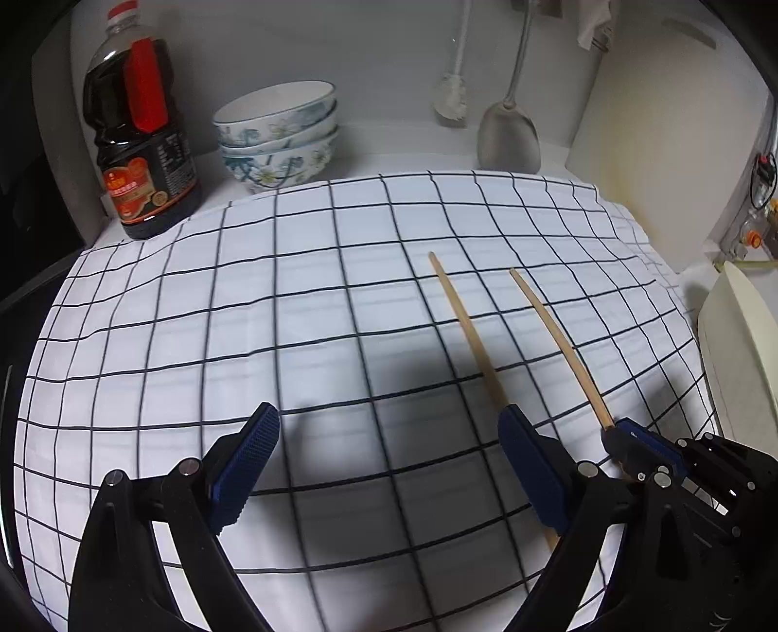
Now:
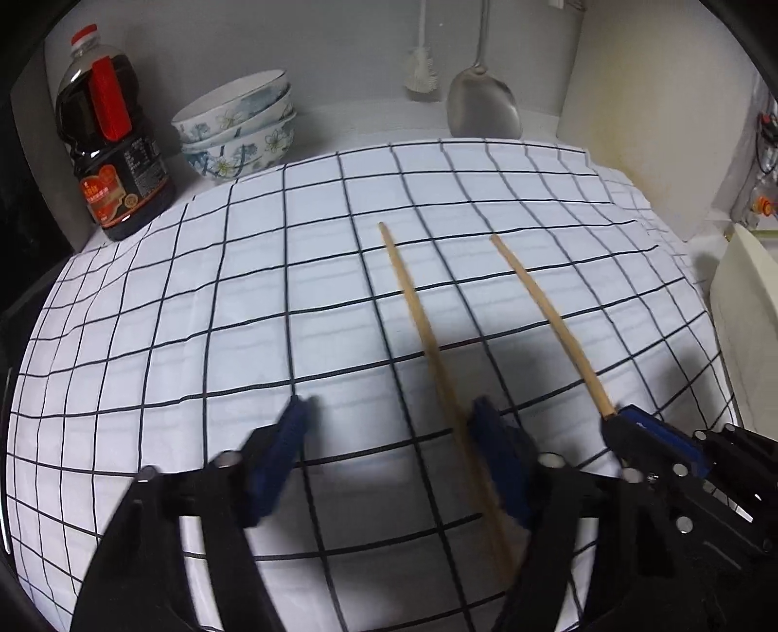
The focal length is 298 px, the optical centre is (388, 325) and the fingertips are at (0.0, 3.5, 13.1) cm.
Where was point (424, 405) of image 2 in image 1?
[485, 420]
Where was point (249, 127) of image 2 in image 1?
[299, 140]
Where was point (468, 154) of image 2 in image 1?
[498, 188]
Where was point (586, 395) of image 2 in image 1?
[592, 411]
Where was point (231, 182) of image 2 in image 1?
[271, 191]
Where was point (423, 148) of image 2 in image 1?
[459, 179]
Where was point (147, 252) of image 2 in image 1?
[183, 257]
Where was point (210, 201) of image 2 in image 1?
[252, 210]
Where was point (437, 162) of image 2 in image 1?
[472, 194]
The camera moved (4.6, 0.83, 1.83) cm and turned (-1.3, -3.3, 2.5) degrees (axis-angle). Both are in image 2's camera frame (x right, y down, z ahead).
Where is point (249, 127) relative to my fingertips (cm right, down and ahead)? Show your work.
Match in image 1: (299, 140)
Lens distortion: too large to triangulate
Estimated depth ≈ 18.5 cm
Right of the camera ≈ -11.5 cm
Down from the camera ≈ -16.2 cm
Offset = (right, down, depth) − fingertips = (-11.5, -16.2, 18.5) − (0.0, 3.5, 13.1) = (-11.5, -19.7, 5.4) cm
If I closed now, would that point be between the fingertips? no
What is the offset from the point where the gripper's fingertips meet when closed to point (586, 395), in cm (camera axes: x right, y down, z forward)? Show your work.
Match in image 1: (592, 411)
Lens distortion: too large to triangulate
Estimated depth ≈ 12.5 cm
Right of the camera ≈ 10.1 cm
Down from the camera ≈ 3.6 cm
Offset = (right, down, depth) − fingertips = (10.1, 3.6, 12.5) − (0.0, 3.5, 13.1) = (10.1, 0.1, -0.6) cm
If I closed now, would that point be between the fingertips? no
